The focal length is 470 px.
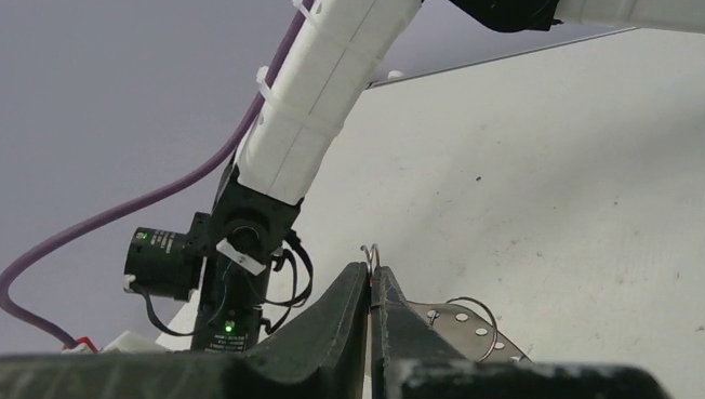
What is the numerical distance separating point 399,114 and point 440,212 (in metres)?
0.30

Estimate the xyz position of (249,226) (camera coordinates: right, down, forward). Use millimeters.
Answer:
(-76, 21, 357)

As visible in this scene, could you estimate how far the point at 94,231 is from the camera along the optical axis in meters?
0.69

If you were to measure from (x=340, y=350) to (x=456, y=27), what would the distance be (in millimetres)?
868

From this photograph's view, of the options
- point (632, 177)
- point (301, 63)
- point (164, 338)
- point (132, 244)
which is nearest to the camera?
point (301, 63)

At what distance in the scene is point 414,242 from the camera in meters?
0.56

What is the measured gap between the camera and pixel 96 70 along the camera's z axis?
691mm

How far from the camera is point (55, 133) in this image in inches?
25.67

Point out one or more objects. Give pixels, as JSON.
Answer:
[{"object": "perforated metal strip", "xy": [463, 329]}, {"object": "wire", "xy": [371, 252]}]

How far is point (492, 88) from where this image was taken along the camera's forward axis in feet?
2.38

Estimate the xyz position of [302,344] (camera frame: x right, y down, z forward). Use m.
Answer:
(-0.009, 0.026, 0.083)

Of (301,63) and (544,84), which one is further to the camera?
(544,84)

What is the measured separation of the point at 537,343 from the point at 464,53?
647 mm

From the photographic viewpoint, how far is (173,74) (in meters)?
0.77

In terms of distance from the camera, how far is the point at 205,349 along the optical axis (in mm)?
396

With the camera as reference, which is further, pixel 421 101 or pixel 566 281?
pixel 421 101

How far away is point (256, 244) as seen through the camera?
36.5cm

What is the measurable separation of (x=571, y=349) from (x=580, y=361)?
13mm
